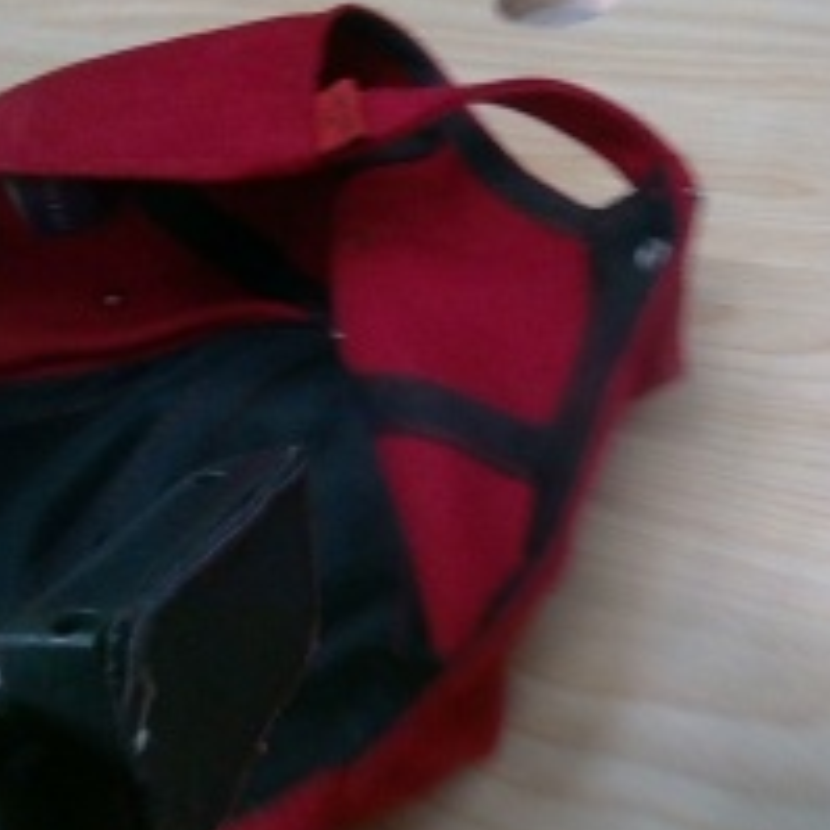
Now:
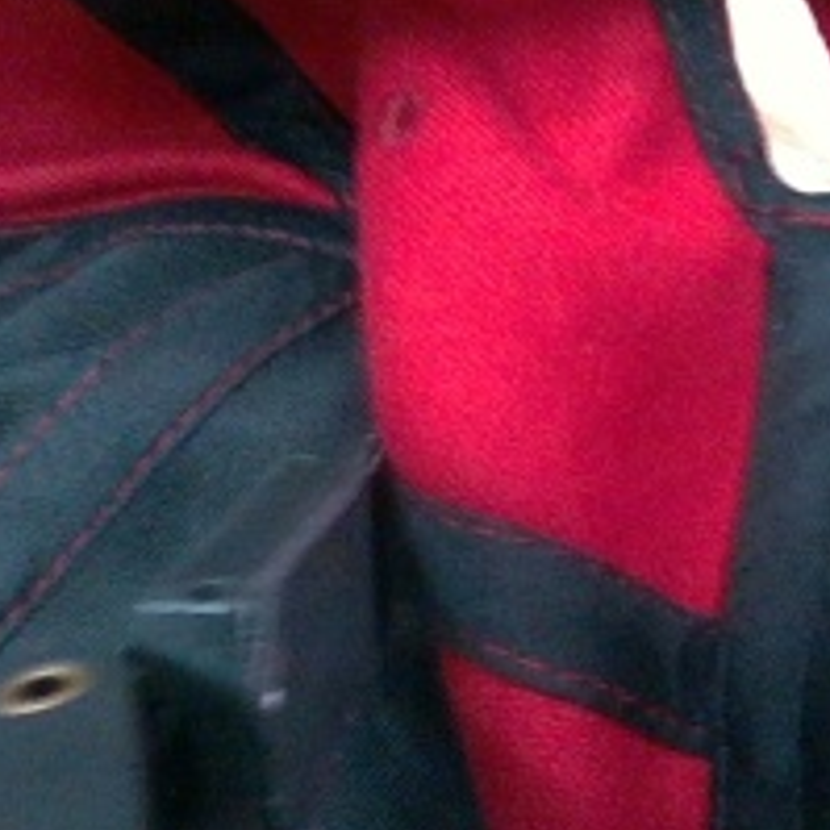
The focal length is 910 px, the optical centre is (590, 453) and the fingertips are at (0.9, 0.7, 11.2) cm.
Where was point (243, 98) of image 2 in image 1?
[264, 277]
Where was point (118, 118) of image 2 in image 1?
[202, 293]
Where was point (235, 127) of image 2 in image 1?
[260, 290]
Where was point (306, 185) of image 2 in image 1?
[305, 313]
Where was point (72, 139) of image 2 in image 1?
[180, 306]
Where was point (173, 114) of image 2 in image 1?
[229, 289]
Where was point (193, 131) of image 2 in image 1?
[240, 295]
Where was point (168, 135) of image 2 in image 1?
[228, 298]
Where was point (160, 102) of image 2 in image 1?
[222, 284]
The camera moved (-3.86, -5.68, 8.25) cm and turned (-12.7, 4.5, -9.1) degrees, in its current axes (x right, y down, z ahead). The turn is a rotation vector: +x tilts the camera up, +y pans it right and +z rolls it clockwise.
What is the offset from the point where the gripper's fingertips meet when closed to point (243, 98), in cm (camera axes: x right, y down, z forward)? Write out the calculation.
Match in image 1: (264, 277)
Lens distortion: small
Without the rotation = (264, 277) rotated by (12.7, -4.5, 9.1) degrees = (204, -18)
Parallax in y = -18 - 98 = -116 px
Pixels from centre = -18 - 453 = -471 px
Depth = (focal length * move down - pixels from centre * move ahead) / parallax = (910 * (-5.68) - (-471) * 8.25) / (-116) = (-5168.8 - (-3885.75)) / (-116) = -1283.05 / (-116) = 11.1 cm
Right of the camera = (x - centre x) * depth / focal length = (243 - 590) * 11.1 / 910 = -4.2 cm
Down from the camera = (y - centre y) * depth / focal length = (98 - 453) * 11.1 / 910 = -4.3 cm
From the fingertips = (right, down, depth) - fingertips = (-4.2, -4.3, 11.1) - (0.9, 0.7, 11.2) = (-5.1, -5.0, -0.1) cm
Between the fingers? no
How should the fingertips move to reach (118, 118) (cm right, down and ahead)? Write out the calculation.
Match in image 1: (202, 293)
Lens distortion: small
Without the rotation = (202, 293) rotated by (12.7, -4.5, 9.1) degrees = (132, -12)
Parallax in y = -12 - 118 = -130 px
Pixels from centre = -12 - 453 = -465 px
Depth = (focal length * move down - pixels from centre * move ahead) / parallax = (910 * (-5.68) - (-465) * 8.25) / (-130) = (-5168.8 - (-3836.25)) / (-130) = -1332.55 / (-130) = 10.3 cm
Right of the camera = (x - centre x) * depth / focal length = (118 - 590) * 10.3 / 910 = -5.3 cm
Down from the camera = (y - centre y) * depth / focal length = (118 - 453) * 10.3 / 910 = -3.8 cm
From the fingertips = (right, down, depth) - fingertips = (-5.3, -3.8, 10.3) - (0.9, 0.7, 11.2) = (-6.2, -4.5, -0.9) cm
Between the fingers? no
